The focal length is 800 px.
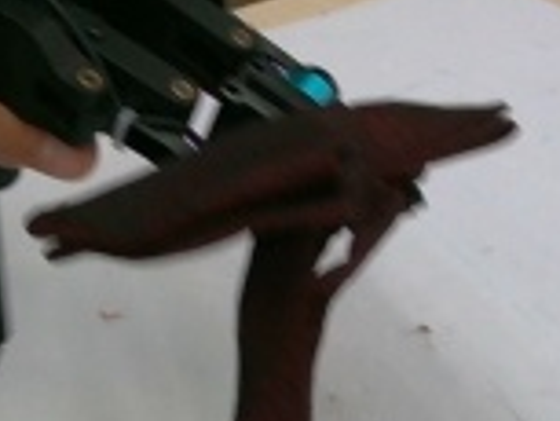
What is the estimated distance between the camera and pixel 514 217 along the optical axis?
38.0 cm

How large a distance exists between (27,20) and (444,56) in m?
0.38

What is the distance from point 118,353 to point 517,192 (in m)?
0.20

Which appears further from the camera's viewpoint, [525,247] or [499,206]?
[499,206]

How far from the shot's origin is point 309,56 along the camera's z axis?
1.760 feet

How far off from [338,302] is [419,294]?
34 millimetres

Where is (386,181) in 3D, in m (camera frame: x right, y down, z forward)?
(0.021, -0.006, 0.164)

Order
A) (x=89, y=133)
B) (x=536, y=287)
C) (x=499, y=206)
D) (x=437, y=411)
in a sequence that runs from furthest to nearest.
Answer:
(x=499, y=206)
(x=536, y=287)
(x=437, y=411)
(x=89, y=133)

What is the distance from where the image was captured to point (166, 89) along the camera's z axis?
193 mm

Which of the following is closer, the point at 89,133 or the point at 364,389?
the point at 89,133

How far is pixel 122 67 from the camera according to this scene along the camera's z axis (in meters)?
0.19

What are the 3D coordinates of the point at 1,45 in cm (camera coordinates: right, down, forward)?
(-6.6, -3.9, 18.4)

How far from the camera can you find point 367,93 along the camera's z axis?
486 mm

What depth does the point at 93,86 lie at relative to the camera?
18.3 centimetres

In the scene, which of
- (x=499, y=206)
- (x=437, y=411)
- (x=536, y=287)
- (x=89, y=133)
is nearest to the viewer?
(x=89, y=133)

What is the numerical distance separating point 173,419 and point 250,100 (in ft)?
0.51

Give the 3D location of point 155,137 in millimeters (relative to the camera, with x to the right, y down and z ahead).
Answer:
(-30, -18, 191)

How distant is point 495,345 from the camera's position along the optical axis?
320 millimetres

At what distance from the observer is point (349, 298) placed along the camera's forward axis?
34.9 cm

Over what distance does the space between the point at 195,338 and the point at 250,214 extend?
21.7 centimetres

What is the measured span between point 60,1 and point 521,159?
0.29 metres

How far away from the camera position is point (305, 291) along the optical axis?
14.4cm
